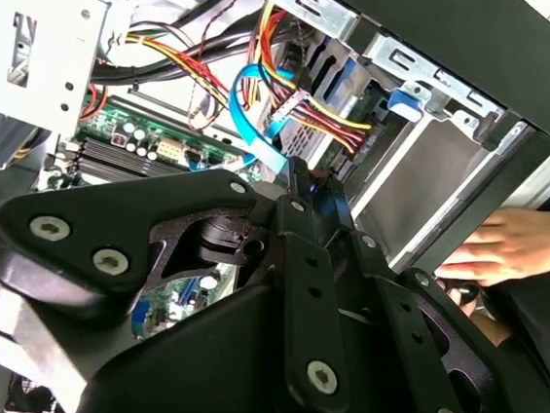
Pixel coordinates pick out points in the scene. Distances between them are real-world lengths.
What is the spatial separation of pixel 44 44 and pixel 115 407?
0.148m

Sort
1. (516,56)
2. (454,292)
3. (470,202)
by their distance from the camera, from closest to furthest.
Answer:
(516,56), (470,202), (454,292)

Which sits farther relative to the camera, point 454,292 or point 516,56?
point 454,292

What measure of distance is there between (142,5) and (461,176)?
0.828 feet

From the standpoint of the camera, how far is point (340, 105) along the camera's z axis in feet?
0.669

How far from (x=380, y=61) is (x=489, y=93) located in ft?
0.182

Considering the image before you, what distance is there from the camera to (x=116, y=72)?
0.835ft

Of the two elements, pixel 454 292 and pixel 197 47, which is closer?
pixel 197 47

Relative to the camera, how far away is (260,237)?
0.375ft

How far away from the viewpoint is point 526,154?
197mm

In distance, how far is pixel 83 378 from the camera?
0.201 feet

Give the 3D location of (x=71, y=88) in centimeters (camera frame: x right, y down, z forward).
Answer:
(-8.4, -4.9, 16.1)

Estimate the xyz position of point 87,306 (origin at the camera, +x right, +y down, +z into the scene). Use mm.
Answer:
(-32, 17, 67)

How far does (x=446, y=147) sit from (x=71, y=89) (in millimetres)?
222

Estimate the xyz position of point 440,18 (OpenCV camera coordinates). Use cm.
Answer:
(6.6, -7.5, 15.2)

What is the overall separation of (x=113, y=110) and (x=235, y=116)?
0.193m

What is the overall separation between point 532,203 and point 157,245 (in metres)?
0.506

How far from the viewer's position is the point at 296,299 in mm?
79

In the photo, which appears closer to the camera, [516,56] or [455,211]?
[516,56]

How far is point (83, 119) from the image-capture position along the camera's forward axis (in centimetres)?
31.5

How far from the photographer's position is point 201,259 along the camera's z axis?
108 mm

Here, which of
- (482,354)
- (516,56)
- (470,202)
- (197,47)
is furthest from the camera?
(197,47)

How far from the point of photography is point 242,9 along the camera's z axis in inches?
11.38
